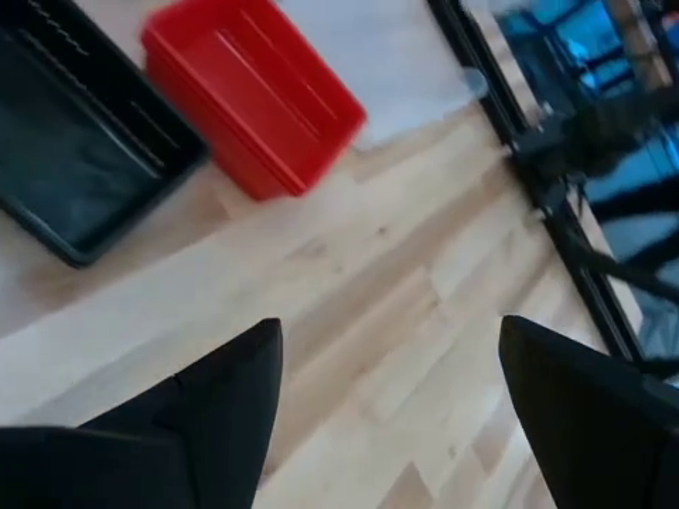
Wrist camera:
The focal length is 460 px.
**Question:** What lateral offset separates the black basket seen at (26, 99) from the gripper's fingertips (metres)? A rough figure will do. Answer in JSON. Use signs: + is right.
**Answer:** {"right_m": -0.22}

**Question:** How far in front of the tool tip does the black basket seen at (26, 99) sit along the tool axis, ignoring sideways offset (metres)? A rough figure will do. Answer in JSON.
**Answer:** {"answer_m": 0.21}

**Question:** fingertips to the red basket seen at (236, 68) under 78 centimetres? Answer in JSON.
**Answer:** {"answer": true}

